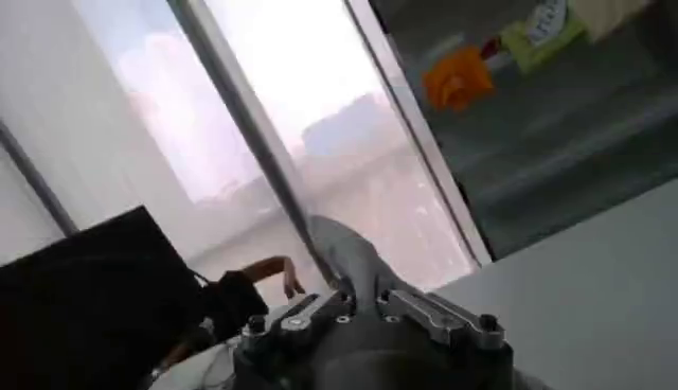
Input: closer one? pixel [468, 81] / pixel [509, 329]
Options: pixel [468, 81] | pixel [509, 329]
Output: pixel [509, 329]
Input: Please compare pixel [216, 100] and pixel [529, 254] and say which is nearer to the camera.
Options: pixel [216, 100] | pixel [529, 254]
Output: pixel [529, 254]
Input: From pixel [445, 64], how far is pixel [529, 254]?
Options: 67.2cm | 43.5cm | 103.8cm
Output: 67.2cm
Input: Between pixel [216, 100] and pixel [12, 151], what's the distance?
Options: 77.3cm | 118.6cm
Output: 118.6cm
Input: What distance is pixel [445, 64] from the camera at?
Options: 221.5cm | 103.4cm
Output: 103.4cm
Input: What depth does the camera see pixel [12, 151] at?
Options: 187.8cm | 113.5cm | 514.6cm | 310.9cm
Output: 187.8cm
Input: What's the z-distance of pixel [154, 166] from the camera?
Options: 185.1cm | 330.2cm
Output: 185.1cm
